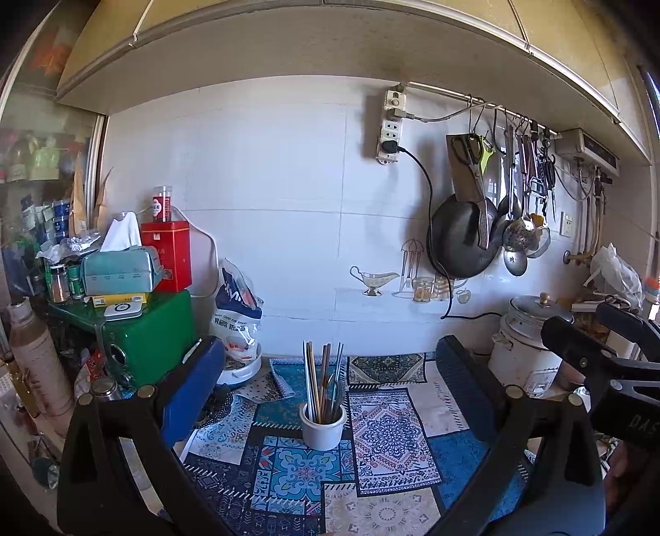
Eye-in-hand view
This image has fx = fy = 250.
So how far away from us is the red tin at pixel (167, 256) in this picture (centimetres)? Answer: 57.0
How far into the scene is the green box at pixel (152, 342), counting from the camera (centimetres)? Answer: 45.2
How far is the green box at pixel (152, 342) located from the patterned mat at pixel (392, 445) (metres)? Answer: 0.583
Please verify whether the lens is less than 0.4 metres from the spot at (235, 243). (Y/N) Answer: N
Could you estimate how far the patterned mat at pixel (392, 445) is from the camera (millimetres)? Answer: 444
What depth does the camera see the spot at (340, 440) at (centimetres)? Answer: 46.3
